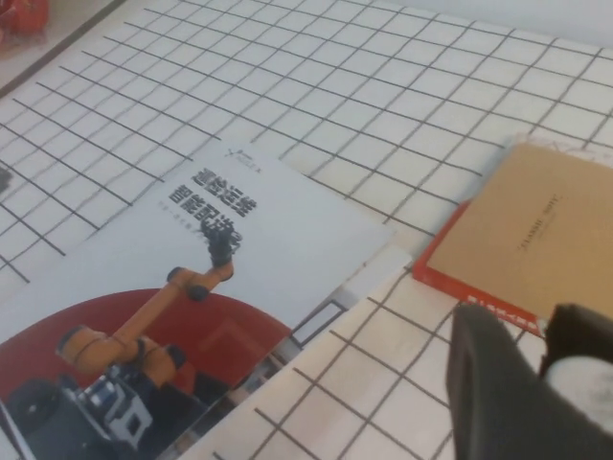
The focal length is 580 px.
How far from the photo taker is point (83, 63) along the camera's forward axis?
0.810 metres

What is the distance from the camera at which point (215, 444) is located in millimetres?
404

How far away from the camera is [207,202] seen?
50.2cm

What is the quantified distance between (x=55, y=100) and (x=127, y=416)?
0.520 metres

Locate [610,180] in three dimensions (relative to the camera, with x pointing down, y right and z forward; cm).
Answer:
(-4.3, 23.5, 44.1)

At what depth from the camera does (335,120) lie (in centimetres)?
60.5

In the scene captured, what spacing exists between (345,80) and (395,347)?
1.118ft

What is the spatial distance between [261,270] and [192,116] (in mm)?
294

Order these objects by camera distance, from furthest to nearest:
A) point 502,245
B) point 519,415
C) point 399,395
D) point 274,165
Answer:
point 274,165 > point 502,245 > point 399,395 > point 519,415

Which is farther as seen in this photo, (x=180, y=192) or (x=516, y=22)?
(x=516, y=22)

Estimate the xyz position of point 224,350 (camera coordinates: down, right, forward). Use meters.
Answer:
(0.079, -0.052, 0.405)

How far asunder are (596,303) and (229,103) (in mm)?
443

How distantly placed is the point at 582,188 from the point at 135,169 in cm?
43.4

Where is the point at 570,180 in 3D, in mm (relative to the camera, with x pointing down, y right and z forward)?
(-43, 209, 449)

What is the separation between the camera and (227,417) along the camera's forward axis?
0.375 metres

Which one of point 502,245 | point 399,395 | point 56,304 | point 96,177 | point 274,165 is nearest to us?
point 399,395

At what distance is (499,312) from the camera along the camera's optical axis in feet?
1.352

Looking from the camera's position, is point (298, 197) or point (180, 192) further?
point (180, 192)

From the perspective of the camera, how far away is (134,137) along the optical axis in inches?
26.25

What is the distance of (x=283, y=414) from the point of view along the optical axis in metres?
0.407

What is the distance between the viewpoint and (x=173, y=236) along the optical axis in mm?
487

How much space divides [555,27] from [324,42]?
10.11 inches

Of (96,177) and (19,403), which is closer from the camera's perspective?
(19,403)
